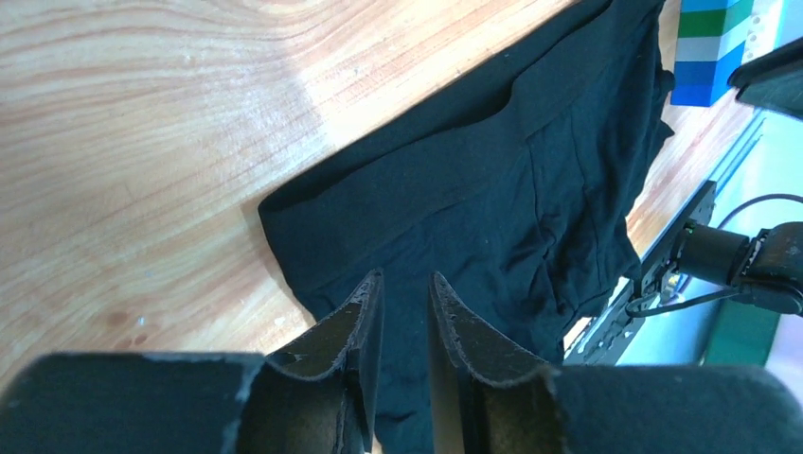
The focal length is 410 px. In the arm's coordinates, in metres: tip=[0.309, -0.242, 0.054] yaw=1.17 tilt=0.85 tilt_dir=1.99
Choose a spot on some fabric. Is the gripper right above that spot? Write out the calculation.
Fabric: at (483, 191)
Where the gripper would land: (352, 249)
Error right in the image ≈ 0.083 m
Error up in the image ≈ 0.015 m
Image right, in the arm's axes = (cos(yaw), sin(yaw)) = (cos(1.17), sin(1.17)) = (0.390, 0.921)
Image up, in the arm's axes = (-sin(yaw), cos(yaw)) = (-0.921, 0.390)
Move = error right × image right + error up × image up = 0.083 × (0.390, 0.921) + 0.015 × (-0.921, 0.390) = (0.019, 0.082) m
Goal = tip + move = (0.309, -0.242) + (0.019, 0.082) = (0.328, -0.160) m
Length of the move = √(0.019² + 0.082²) = 0.084 m
Lined up (within 0.02 m)? 0.084 ≥ 0.02, so no
